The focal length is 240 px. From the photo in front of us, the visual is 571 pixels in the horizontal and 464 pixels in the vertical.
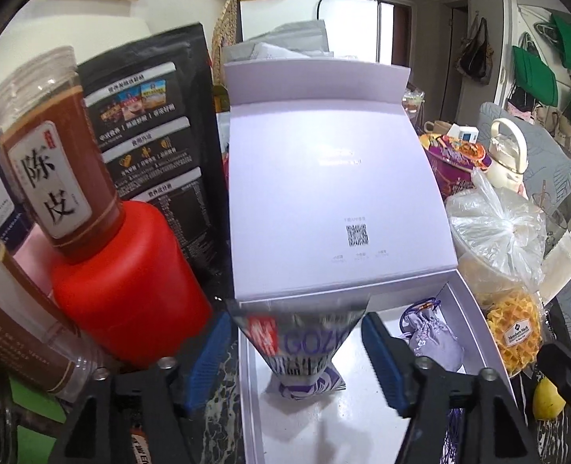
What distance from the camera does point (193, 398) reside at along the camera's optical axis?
6.2 cm

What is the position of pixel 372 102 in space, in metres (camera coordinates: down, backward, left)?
(-0.168, -0.265, -0.109)

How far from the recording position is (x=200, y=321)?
0.582 feet

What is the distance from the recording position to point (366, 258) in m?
0.205

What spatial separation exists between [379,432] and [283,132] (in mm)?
308

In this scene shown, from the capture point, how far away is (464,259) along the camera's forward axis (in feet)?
0.641

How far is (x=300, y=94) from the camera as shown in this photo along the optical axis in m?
0.258

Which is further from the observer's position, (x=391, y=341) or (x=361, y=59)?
(x=361, y=59)

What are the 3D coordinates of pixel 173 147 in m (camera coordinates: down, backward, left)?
(-0.074, -0.184, 0.096)

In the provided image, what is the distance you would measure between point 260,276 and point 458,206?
224 mm

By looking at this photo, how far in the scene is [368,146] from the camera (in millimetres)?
241

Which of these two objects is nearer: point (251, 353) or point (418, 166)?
point (251, 353)

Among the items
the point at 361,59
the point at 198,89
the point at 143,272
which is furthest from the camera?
the point at 361,59

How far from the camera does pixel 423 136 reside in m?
0.356

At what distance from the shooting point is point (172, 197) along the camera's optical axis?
0.660 ft

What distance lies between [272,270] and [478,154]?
0.392m

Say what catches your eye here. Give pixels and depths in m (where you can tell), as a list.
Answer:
- red bottle [128, 283]: 0.109 m
- black pouch [156, 121]: 0.167 m
- open lavender gift box [347, 187]: 0.225 m
- brown jar [57, 161]

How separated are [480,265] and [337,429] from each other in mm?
203
